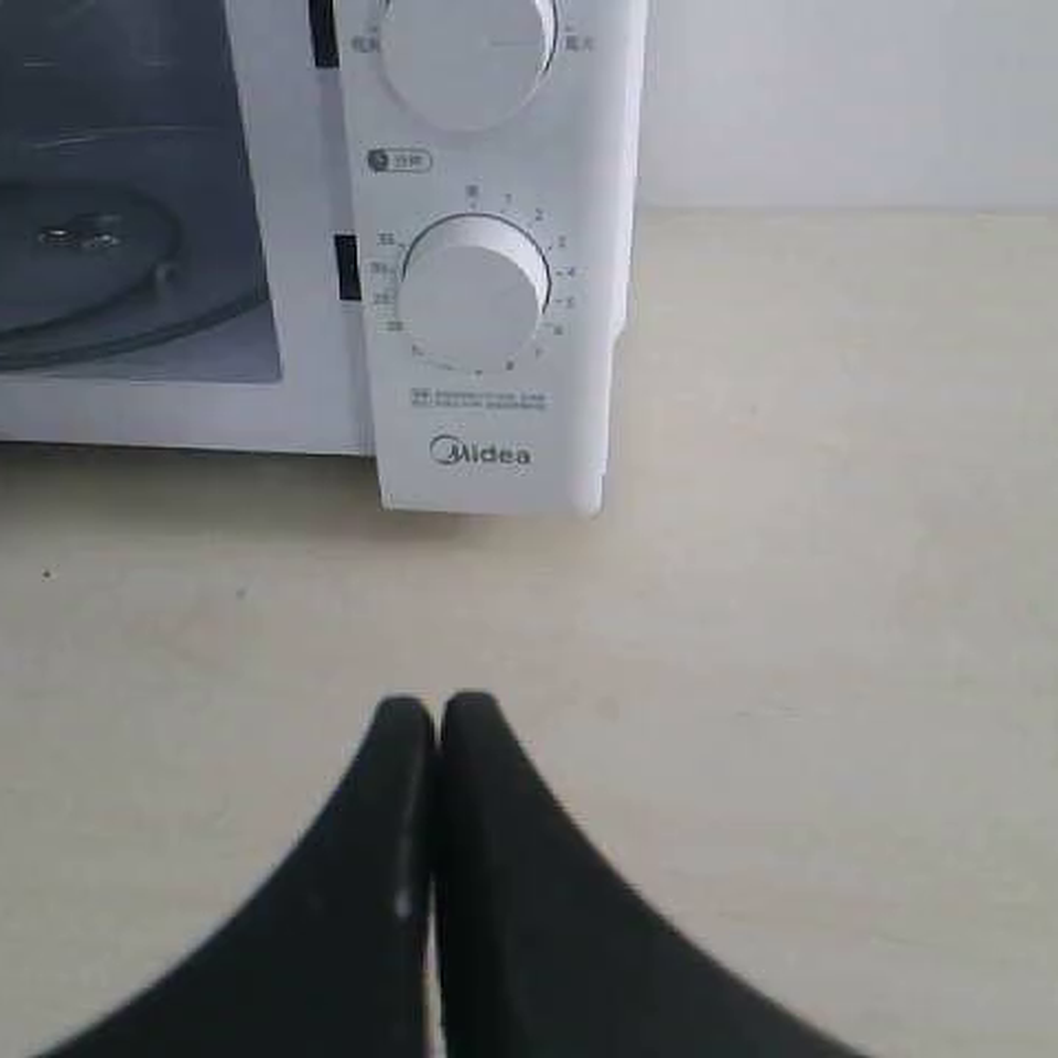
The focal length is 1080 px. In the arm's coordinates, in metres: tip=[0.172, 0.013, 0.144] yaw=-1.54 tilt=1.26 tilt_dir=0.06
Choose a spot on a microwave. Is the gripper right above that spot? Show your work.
Microwave: at (82, 285)
Spot straight below the gripper: below the picture
Offset right in the picture ≈ -0.160 m
Offset up in the picture ≈ 0.339 m
Picture right, in the arm's axes = (cos(yaw), sin(yaw)) = (cos(-1.54), sin(-1.54)) = (0.031, -1.000)
Picture up, in the arm's axes = (-sin(yaw), cos(yaw)) = (1.000, 0.031)
Move = offset right × picture right + offset up × picture up = -0.160 × (0.031, -1.000) + 0.339 × (1.000, 0.031) = (0.334, 0.171) m
New position = tip + move = (0.172, 0.013) + (0.334, 0.171) = (0.506, 0.184) m
Length of the move = √(0.334² + 0.171²) = 0.375 m
Lined up (within 0.02 m)? 0.375 ≥ 0.02, so no
